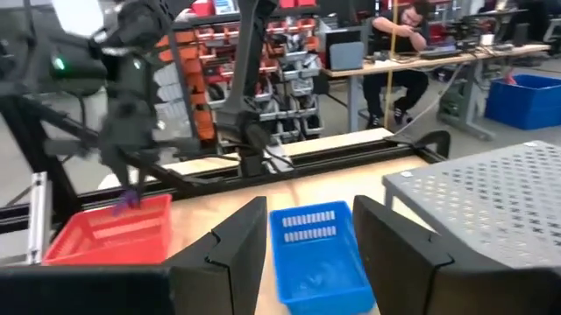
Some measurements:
### Along the approach axis only, how far from the fingertips to the blue basket at pixel column 316, row 254?
23.2 cm

### Compared with the jaws, is the blue basket at pixel column 316, row 254 on the left or the right?
right

